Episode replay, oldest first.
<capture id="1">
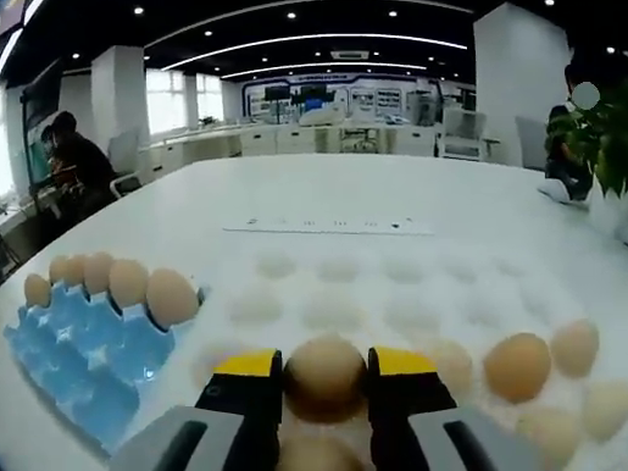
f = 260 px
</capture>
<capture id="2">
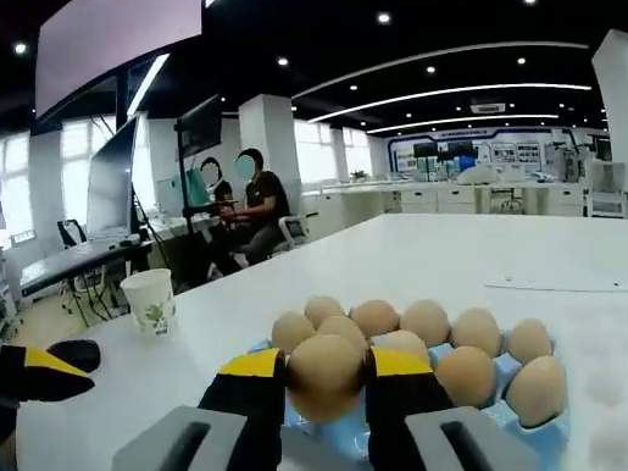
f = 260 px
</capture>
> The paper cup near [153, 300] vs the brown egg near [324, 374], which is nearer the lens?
Should be the brown egg.
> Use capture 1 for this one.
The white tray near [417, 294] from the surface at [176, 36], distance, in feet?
Approximately 17.3 ft.
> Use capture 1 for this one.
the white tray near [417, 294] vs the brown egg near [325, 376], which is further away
The white tray is more distant.
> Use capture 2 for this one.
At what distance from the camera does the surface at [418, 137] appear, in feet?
It's 18.4 ft away.
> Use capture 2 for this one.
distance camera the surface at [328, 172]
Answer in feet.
Close to 20.2 ft.
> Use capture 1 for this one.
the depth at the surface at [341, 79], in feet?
About 17.7 ft.
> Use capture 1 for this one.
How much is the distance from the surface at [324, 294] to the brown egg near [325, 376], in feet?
Looks like 0.3 ft.
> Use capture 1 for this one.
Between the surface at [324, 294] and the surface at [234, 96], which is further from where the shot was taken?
It's the surface at [234, 96].
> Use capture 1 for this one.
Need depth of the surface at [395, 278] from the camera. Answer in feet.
Approximately 0.6 ft.
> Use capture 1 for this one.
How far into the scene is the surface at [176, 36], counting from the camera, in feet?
It's about 10.1 ft away.
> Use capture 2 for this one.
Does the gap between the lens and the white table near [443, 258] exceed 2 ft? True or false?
false
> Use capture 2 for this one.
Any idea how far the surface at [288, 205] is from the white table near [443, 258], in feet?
approx 5.6 ft
